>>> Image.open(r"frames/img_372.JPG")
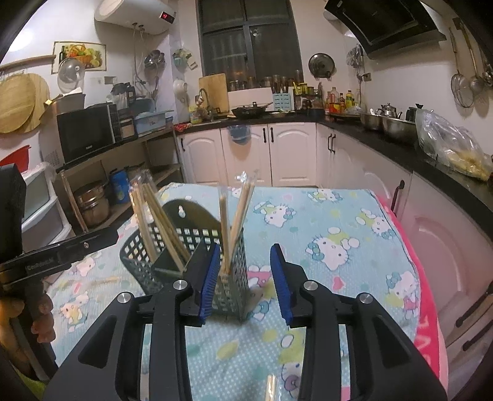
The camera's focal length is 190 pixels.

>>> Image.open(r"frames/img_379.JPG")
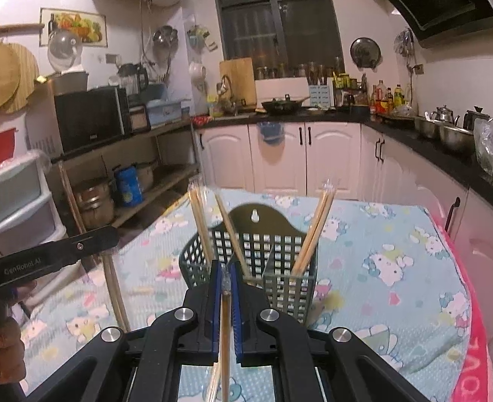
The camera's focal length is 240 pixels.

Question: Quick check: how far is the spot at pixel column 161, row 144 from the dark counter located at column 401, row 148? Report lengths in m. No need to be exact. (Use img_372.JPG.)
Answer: Around 1.8 meters, point to point.

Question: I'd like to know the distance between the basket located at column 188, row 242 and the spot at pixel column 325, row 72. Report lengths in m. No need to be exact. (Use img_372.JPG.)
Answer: They're about 2.2 meters apart.

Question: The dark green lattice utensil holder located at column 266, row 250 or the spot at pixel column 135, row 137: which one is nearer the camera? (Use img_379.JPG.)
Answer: Closer: the dark green lattice utensil holder located at column 266, row 250

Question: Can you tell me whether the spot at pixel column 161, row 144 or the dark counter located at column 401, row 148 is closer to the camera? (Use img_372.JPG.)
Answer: the dark counter located at column 401, row 148

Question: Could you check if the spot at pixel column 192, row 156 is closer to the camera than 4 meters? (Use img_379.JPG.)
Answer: Yes.

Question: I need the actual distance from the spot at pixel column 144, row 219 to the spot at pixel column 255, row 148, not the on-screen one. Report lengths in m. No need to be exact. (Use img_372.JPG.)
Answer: About 1.4 meters.

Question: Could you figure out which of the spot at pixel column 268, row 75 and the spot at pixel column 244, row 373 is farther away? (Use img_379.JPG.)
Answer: Probably the spot at pixel column 268, row 75.

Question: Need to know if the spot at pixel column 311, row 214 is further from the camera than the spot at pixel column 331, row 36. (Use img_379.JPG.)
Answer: No.

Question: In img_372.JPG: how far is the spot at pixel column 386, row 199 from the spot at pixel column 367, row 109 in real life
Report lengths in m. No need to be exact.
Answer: Looks like 1.4 meters.

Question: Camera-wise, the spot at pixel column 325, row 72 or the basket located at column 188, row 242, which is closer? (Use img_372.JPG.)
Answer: The nearer one is the basket located at column 188, row 242.

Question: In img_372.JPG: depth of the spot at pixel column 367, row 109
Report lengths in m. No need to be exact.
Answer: The depth is 1.3 meters.

